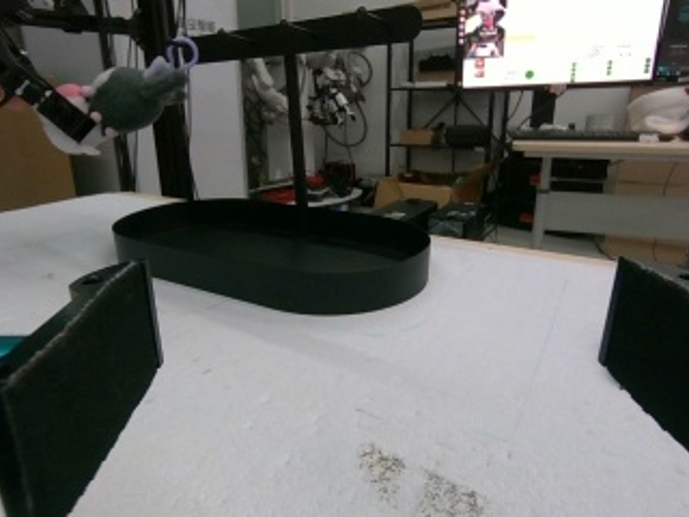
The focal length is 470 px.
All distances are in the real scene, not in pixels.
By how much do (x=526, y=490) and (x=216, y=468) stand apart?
11.5 cm

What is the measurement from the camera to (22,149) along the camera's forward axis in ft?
5.92

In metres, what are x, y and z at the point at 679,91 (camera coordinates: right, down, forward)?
(1.025, -0.511, 1.456)

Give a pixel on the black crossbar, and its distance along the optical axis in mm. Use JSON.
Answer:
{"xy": [304, 33], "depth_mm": 375}

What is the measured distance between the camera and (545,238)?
2.63 metres

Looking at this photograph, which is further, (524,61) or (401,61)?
(401,61)

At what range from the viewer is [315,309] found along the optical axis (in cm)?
30.5

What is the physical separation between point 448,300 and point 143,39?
1.36m

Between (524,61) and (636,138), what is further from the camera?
(524,61)

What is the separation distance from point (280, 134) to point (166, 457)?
123.92 inches

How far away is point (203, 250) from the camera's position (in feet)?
1.43

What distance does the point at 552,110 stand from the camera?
167.3cm

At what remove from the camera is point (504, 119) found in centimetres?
297.3

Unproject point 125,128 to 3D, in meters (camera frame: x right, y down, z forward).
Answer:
(-0.198, -0.118, 0.415)

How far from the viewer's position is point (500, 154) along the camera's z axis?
277.5 cm

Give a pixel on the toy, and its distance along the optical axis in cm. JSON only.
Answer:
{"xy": [125, 100], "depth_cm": 39.8}

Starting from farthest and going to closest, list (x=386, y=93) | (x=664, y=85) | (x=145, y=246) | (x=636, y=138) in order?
(x=386, y=93) → (x=664, y=85) → (x=636, y=138) → (x=145, y=246)

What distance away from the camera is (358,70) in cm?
330.1

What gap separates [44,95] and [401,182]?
2.56 meters
